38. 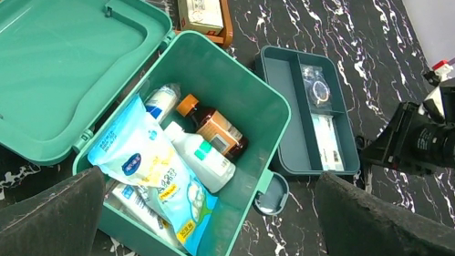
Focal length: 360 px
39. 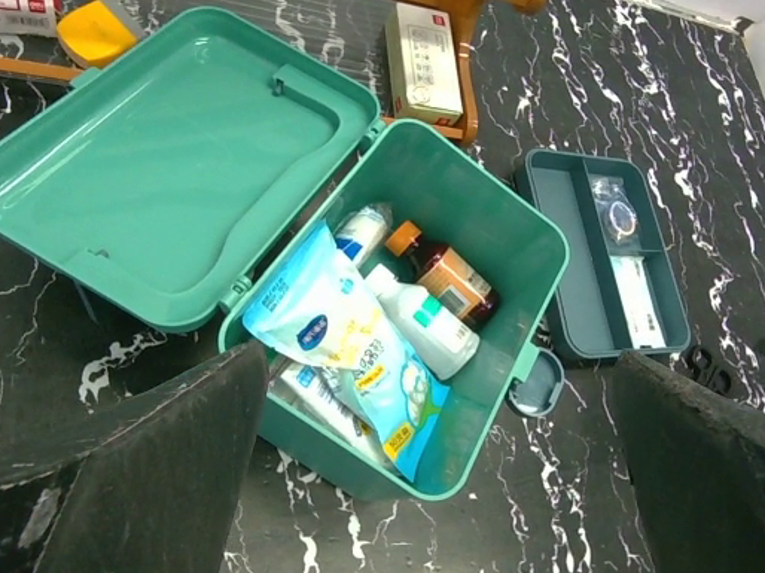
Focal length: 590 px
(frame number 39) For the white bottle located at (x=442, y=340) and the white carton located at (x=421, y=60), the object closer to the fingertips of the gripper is the white bottle.
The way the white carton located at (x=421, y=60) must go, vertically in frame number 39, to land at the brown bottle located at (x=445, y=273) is down.
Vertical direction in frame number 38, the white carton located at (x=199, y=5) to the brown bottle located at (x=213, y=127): down.
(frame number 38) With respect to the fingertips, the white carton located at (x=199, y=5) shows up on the left side of the frame.
